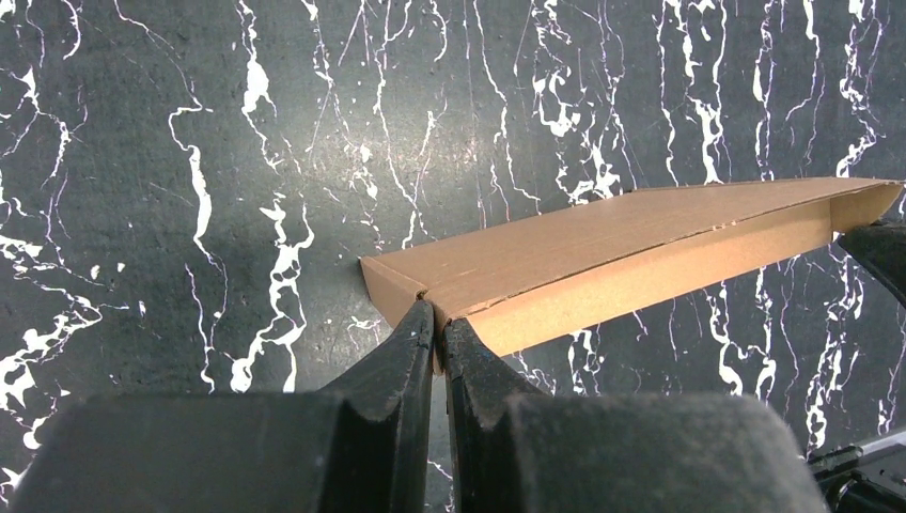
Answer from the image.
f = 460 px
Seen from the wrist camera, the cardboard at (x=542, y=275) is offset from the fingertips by 3.7 centimeters to the right.
